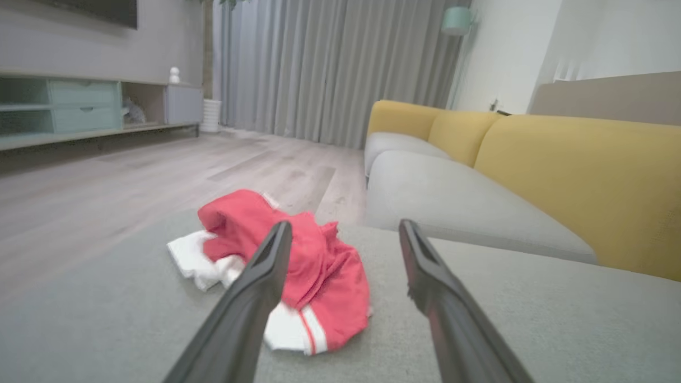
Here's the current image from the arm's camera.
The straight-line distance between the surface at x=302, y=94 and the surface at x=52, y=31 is 2.4 m.
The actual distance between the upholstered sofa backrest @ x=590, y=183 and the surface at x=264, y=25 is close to 3.7 m.
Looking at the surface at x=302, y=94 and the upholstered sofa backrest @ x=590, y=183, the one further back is the surface at x=302, y=94.
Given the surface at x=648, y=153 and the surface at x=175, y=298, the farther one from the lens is the surface at x=648, y=153.
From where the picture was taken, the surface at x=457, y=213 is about 0.7 m away.
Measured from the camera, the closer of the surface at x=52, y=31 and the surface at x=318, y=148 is the surface at x=52, y=31.
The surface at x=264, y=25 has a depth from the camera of 3.4 m.
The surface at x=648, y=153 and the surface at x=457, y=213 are 0.5 m apart.
